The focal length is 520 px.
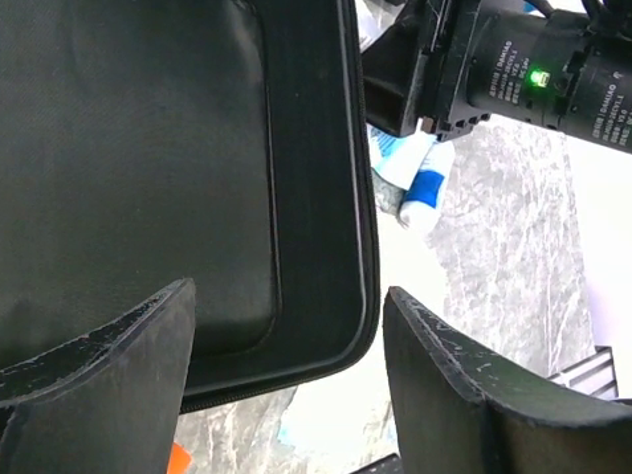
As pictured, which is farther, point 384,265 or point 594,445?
point 384,265

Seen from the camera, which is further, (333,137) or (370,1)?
(370,1)

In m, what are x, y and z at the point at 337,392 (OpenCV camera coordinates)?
(0.015, 0.112, 0.374)

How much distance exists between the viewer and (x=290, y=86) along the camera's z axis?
32.9cm

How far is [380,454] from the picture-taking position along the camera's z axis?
39.7 centimetres

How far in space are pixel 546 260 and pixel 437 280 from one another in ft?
0.762

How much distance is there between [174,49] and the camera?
1.008 ft

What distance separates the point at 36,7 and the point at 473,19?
0.227 m

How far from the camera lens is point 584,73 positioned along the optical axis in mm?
253

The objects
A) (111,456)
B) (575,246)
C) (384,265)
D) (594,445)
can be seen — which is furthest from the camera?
(575,246)

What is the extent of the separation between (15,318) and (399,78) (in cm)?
24.2

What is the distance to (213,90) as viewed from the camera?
1.058 ft

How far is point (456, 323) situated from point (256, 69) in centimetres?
29.3

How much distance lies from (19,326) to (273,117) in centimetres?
19.4

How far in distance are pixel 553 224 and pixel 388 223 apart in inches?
12.92

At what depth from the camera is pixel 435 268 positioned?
0.472 meters

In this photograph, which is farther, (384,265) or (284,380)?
(384,265)

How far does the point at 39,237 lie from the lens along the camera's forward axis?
0.250 m

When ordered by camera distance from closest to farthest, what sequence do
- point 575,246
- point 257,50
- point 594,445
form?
point 594,445
point 257,50
point 575,246

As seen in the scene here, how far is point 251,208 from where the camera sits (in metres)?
0.331

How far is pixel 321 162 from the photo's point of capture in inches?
12.10

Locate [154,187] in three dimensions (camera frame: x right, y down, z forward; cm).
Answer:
(-9.1, -2.8, 29.1)

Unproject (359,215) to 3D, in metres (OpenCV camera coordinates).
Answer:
(0.024, -0.012, 0.287)
